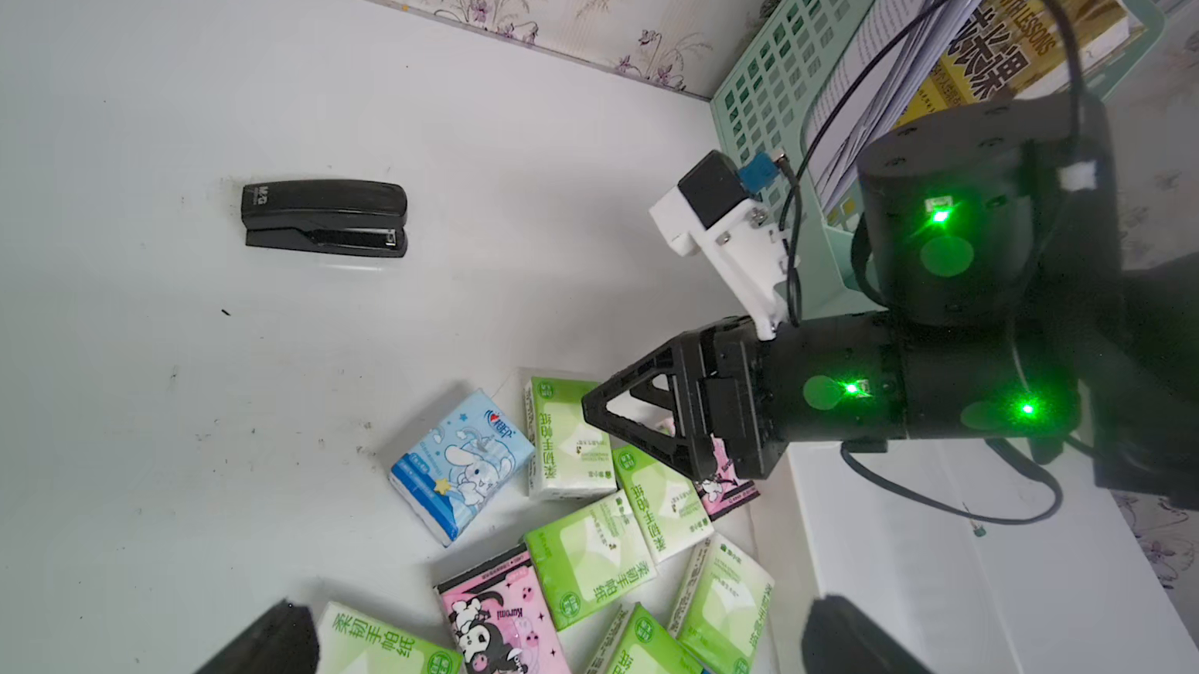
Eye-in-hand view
Input: In a left-to-right mirrored copy of this picture, which half holds the black stapler: left or right?
Output: right
Input: If the black stapler gets towed away from the middle of the image, which side goes last, right or left?
Output: right
